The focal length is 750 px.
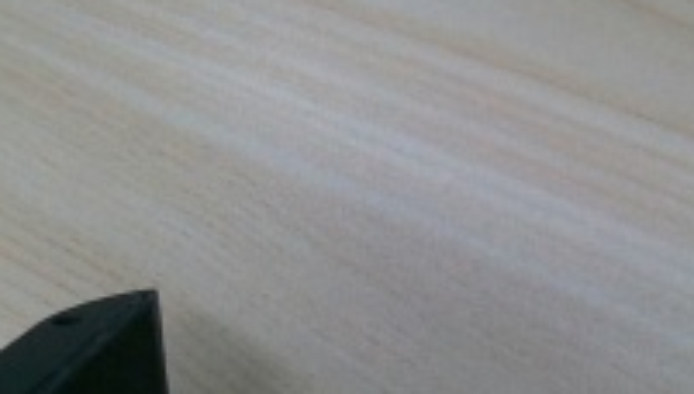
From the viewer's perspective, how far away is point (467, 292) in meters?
0.106

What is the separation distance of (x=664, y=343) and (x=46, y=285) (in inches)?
3.51

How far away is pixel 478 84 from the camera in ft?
0.415

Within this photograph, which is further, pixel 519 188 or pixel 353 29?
pixel 353 29

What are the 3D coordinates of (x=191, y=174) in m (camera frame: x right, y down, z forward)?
(-0.024, -0.003, 0.123)

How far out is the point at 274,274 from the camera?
0.366ft

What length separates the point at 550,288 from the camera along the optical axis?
0.343ft

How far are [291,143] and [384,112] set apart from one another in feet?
0.052

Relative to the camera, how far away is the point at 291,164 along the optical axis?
0.122m

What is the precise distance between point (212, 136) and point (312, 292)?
0.033 m

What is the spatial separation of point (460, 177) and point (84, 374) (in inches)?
2.57

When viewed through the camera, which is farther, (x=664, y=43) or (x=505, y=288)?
(x=664, y=43)

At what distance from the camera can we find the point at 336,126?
125mm

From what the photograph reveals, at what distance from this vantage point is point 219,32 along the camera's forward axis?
0.139 meters

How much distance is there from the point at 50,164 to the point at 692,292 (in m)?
0.101

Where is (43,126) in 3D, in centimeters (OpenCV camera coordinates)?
(-4.9, -1.1, 13.2)

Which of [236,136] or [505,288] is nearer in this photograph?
[505,288]

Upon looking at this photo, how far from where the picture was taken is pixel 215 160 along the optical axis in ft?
0.407

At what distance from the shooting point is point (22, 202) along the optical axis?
0.124 m

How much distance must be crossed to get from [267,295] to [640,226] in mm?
56

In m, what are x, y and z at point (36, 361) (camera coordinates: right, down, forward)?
(-0.027, 0.015, 0.070)
